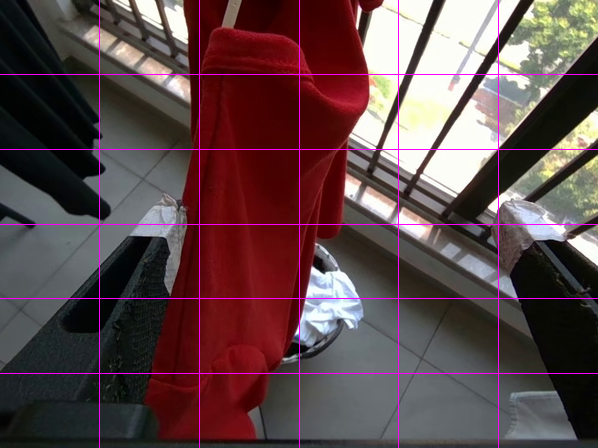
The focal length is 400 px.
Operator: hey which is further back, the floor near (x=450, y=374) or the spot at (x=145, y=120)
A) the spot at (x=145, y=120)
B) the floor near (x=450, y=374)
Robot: A) the spot at (x=145, y=120)
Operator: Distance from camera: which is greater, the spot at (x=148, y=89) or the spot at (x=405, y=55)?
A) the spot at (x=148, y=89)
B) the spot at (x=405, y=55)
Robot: A) the spot at (x=148, y=89)
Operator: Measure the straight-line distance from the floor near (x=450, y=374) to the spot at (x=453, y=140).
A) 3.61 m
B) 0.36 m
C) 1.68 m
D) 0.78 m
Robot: D) 0.78 m
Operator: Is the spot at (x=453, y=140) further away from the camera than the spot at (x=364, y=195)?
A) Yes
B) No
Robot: B) No
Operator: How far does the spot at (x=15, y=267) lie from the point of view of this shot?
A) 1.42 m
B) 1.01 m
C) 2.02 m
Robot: A) 1.42 m
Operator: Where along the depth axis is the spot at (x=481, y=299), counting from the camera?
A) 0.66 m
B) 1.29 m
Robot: B) 1.29 m
